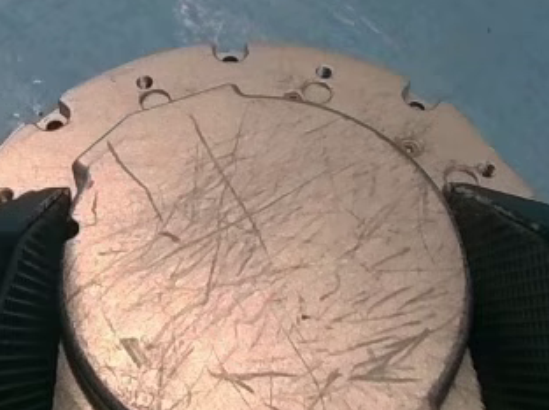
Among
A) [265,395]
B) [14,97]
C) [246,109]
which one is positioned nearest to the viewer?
[265,395]

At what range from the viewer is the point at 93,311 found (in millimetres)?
90

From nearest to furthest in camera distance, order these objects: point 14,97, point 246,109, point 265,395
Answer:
point 265,395
point 246,109
point 14,97

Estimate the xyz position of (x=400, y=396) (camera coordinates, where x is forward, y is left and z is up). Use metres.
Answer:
(0.087, -0.015, -0.023)

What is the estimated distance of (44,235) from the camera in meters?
0.088

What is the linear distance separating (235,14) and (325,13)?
0.079 ft

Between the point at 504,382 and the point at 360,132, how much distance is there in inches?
1.54

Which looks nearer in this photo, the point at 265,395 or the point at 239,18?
the point at 265,395

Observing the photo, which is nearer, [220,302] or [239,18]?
[220,302]

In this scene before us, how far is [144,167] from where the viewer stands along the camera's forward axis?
0.333ft

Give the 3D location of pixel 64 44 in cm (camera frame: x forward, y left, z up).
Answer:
(17.0, 5.4, 4.1)

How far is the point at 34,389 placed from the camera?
0.081 metres

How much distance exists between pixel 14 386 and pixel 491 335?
0.059 meters

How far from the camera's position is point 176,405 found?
0.084m

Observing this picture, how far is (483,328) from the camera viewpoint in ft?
0.317

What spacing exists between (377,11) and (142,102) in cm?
9.6

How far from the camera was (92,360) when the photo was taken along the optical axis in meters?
0.086

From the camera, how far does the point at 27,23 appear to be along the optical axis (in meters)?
0.172

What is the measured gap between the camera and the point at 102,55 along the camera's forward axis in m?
0.171

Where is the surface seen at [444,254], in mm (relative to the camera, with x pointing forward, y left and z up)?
(97, -22, -6)

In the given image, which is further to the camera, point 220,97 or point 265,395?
point 220,97

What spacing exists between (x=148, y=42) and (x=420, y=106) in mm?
81

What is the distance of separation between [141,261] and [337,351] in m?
0.028
